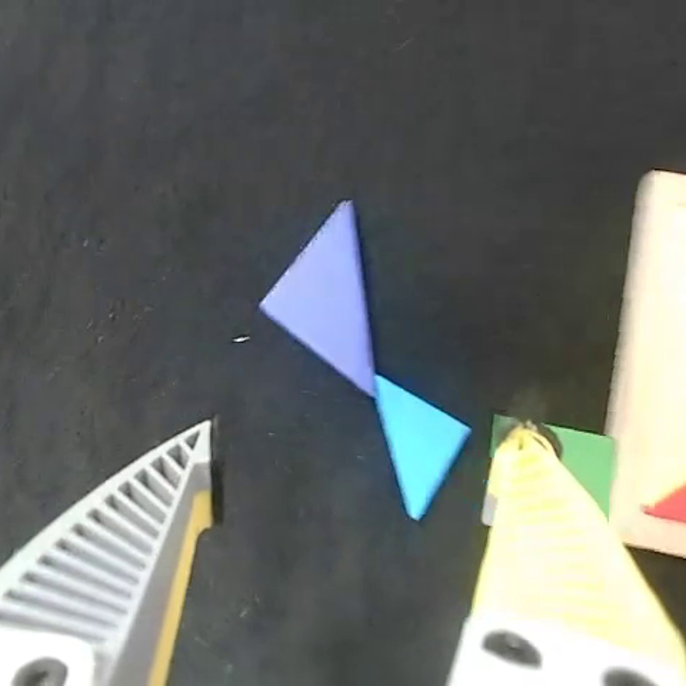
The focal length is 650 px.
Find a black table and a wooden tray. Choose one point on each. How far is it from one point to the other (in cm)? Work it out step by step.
Black table: at (25, 172), depth ≈ 23.5 cm
Wooden tray: at (662, 286), depth ≈ 21.0 cm
Offset in the image plane ≈ 21.8 cm
Depth offset = 23.5 - 21.0 = 2.5 cm
Straight-line distance = √(offset in the image plane² + depth offset²) = √(21.8² + 2.5²) = 21.9 cm
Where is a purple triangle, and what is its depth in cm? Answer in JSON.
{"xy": [326, 293], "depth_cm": 21.7}
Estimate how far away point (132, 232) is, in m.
0.229
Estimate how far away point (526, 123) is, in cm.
22.3
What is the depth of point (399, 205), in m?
0.225
